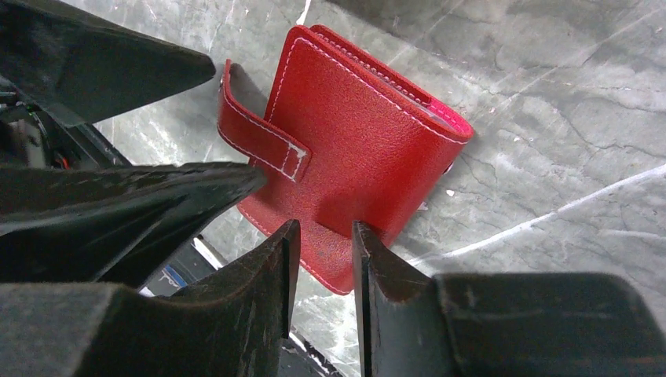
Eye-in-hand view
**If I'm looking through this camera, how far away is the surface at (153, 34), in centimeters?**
20.3 centimeters

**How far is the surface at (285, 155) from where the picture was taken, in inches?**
5.8 inches

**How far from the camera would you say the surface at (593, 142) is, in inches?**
4.1 inches

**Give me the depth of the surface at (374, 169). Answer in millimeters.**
130 millimeters

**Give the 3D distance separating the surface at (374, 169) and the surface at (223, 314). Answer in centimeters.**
8.6 centimeters

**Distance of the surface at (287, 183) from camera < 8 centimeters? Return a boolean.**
false

